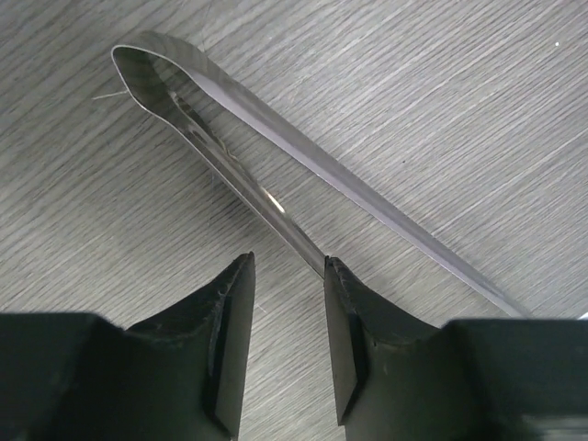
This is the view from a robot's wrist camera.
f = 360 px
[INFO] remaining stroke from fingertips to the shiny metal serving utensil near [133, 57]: 3.6 cm
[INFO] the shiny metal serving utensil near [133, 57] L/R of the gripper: Left
